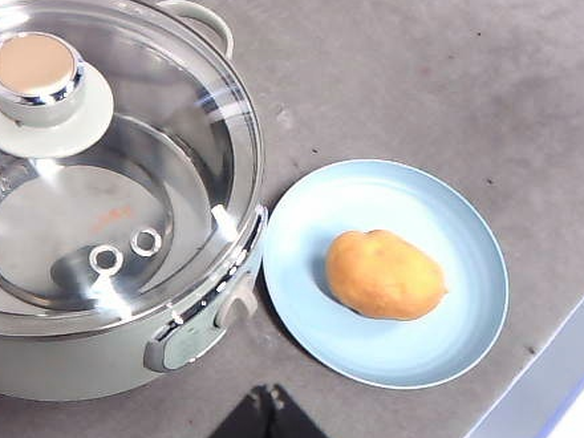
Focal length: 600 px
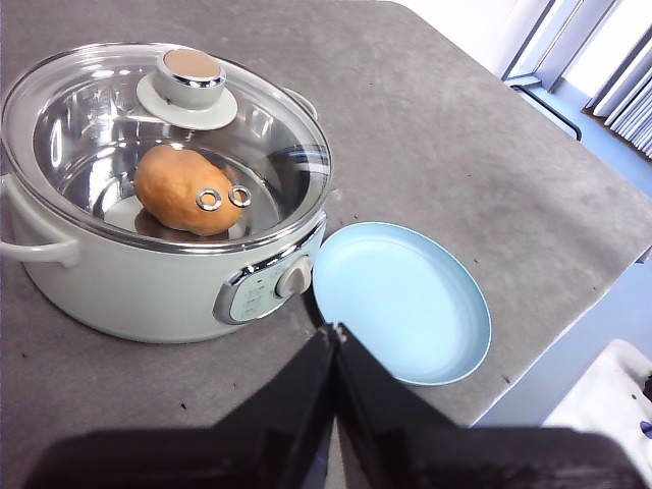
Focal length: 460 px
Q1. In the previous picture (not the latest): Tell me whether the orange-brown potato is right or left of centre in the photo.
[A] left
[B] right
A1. B

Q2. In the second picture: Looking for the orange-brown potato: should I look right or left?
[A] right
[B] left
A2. B

